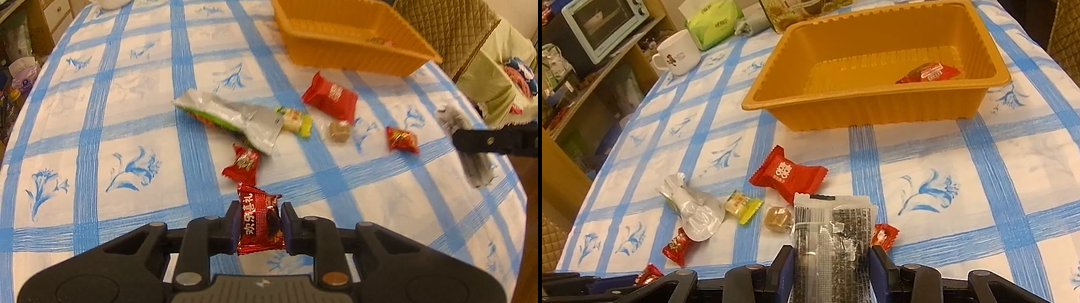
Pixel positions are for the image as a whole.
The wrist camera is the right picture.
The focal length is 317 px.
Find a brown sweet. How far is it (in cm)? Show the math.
Location: (778, 218)
Opposite edges: (778, 206), (778, 232)
Apparent span = 232 - 206 = 26 px
Physical span ~ 2.4 cm
Distance = focal length * physical span / apparent span = 317 * 2.4 / 26 = 29.3 cm
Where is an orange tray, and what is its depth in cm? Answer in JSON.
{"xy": [981, 31], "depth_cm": 30.6}
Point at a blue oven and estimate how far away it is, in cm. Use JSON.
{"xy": [603, 14], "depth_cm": 96.6}
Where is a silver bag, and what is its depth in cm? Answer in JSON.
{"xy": [693, 209], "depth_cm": 31.6}
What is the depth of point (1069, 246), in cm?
19.8
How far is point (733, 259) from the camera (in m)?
0.285
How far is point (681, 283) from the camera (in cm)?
8.0
